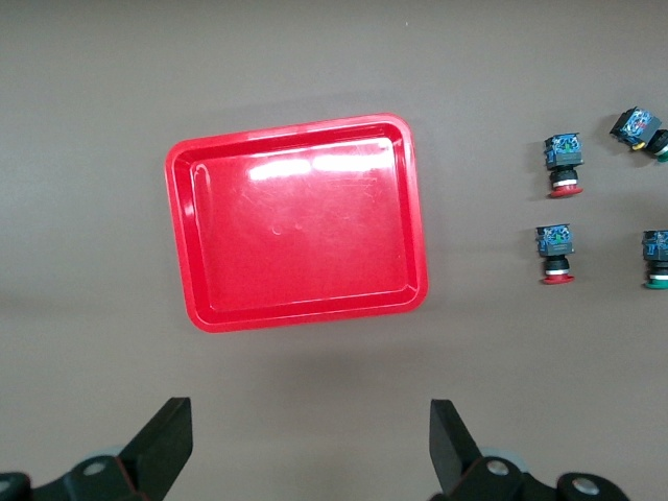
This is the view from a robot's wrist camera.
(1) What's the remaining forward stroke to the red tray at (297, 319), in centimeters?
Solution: 38.2
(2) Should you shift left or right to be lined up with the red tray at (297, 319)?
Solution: left
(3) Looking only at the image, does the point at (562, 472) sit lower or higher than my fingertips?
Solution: lower
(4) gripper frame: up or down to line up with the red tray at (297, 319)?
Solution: down
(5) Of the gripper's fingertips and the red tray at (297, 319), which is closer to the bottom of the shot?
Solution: the gripper's fingertips
